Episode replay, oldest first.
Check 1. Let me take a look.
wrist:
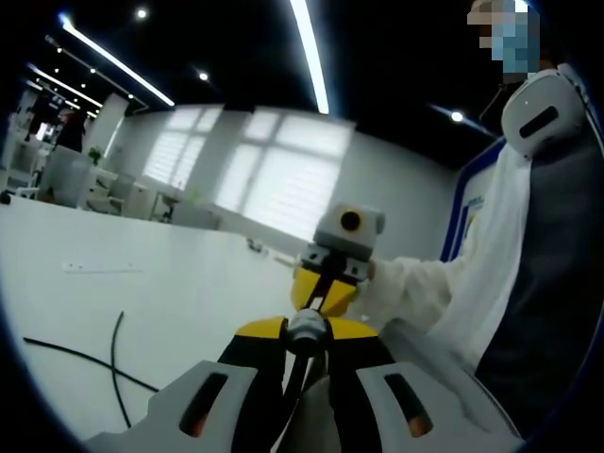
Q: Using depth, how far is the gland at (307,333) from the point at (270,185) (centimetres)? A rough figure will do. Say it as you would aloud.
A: Two hundred fifty-seven centimetres.
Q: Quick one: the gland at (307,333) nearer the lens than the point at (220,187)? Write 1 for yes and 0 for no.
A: 1
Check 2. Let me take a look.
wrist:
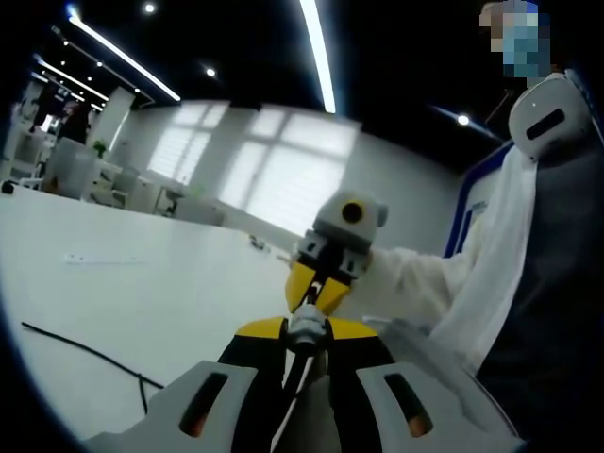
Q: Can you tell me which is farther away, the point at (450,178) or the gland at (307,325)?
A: The point at (450,178).
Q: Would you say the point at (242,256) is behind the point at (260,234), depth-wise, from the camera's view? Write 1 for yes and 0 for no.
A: 0
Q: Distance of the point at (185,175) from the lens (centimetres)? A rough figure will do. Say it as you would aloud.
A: Two hundred seventy-four centimetres.
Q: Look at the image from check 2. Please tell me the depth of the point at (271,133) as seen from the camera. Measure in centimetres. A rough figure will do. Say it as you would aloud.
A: Two hundred sixty centimetres.
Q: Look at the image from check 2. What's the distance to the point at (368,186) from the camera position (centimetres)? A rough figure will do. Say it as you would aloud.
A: Two hundred thirty-seven centimetres.
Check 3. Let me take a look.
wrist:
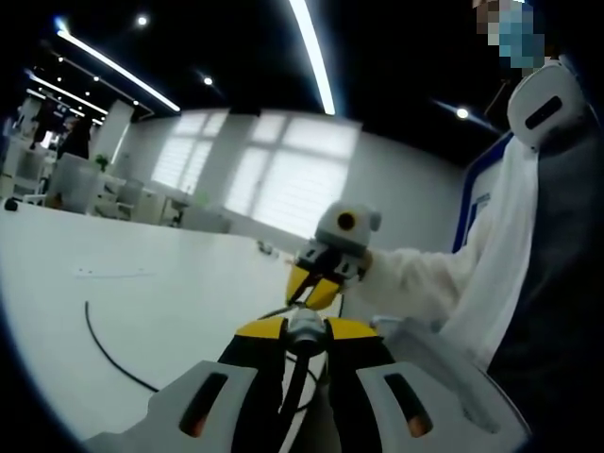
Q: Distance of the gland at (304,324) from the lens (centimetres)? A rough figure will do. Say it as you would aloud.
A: Ten centimetres.
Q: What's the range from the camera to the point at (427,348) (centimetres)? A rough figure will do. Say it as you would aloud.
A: Twenty centimetres.
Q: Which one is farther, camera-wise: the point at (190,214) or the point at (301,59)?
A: The point at (301,59).
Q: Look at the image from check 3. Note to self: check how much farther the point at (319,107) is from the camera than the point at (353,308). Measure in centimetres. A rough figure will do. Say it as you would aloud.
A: Forty centimetres.
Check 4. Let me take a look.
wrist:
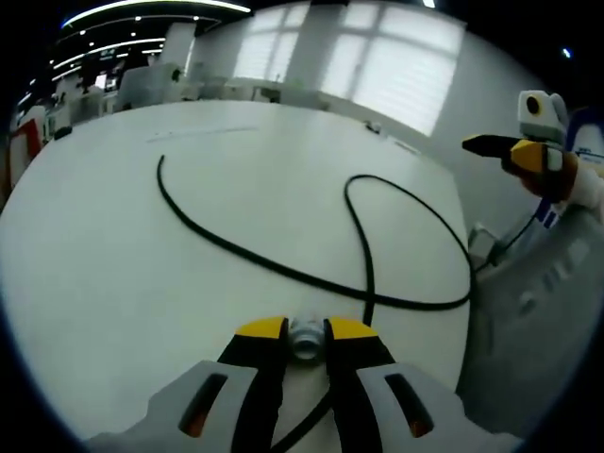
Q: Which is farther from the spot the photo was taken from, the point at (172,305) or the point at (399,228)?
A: The point at (399,228).
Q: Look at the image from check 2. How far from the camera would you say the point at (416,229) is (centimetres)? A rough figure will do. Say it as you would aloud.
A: Two hundred twenty-four centimetres.
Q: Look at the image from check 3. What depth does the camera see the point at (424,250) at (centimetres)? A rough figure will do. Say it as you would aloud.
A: Two hundred seventeen centimetres.
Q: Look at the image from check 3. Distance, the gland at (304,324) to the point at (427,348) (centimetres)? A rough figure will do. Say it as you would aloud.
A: Twenty-two centimetres.
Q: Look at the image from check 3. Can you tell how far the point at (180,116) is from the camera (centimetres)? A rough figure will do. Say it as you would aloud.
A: Three hundred five centimetres.
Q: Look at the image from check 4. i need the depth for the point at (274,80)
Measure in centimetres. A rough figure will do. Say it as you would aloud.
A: Two hundred forty-seven centimetres.
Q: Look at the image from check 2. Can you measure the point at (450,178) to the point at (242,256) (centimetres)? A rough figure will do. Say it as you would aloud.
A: Two hundred seventy-seven centimetres.
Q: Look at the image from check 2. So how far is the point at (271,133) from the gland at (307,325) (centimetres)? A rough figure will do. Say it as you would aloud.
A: Two hundred ninety-one centimetres.
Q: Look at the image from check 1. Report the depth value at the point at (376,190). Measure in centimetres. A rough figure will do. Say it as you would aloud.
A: Two hundred thirty-six centimetres.
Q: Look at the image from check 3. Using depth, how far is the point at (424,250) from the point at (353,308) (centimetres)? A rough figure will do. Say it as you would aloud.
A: One hundred thirteen centimetres.
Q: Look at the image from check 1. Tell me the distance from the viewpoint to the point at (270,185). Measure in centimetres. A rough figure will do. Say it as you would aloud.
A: Two hundred fifty-four centimetres.
